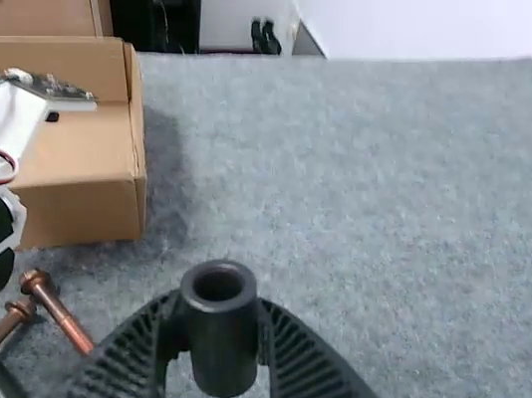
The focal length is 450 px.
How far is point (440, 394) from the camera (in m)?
0.287
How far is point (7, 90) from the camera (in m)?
0.239
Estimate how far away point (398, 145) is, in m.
0.435
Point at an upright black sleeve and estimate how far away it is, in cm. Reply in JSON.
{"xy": [219, 323], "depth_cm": 11.4}
